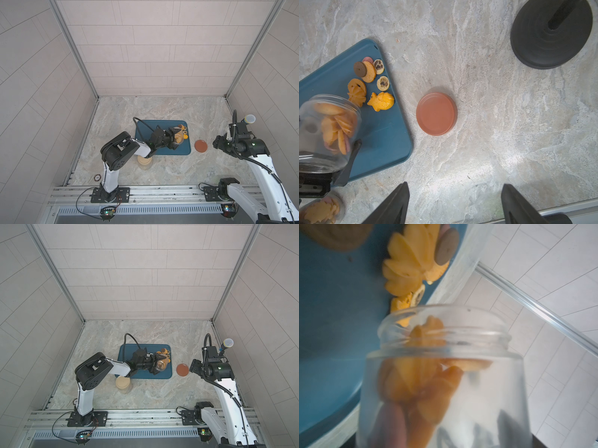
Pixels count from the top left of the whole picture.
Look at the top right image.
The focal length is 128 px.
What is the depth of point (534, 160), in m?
0.238
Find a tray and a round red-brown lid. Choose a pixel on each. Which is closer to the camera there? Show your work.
Tray: pixel (384, 137), depth ≈ 30.0 cm
Round red-brown lid: pixel (436, 113), depth ≈ 25.7 cm
Depths: 25.7 < 30.0
Closer: round red-brown lid
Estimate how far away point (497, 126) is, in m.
0.249
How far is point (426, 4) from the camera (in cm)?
26.4
